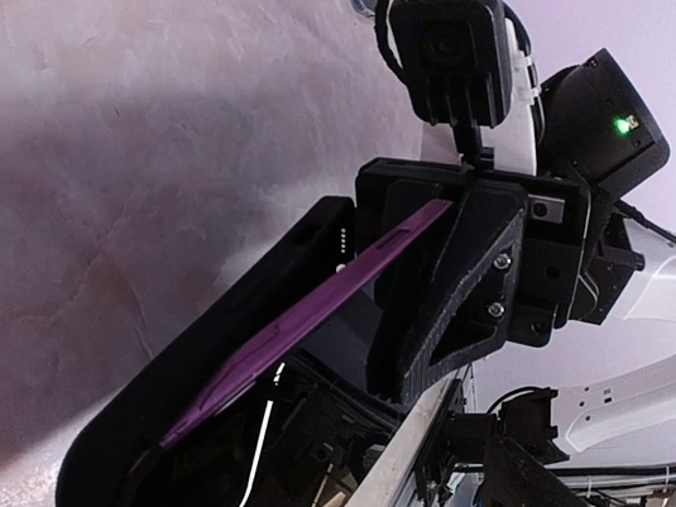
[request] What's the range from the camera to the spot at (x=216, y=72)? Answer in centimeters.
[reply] 20.7
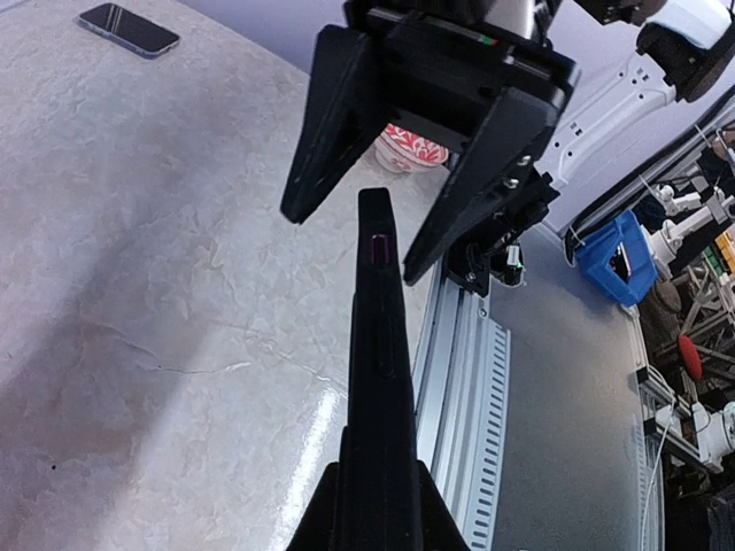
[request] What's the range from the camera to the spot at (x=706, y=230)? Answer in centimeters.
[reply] 105.1
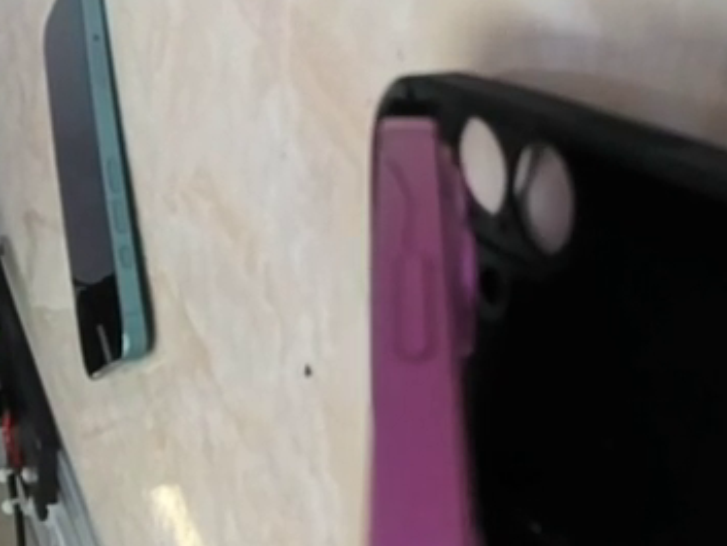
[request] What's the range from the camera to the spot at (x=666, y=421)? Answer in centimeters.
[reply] 12.0
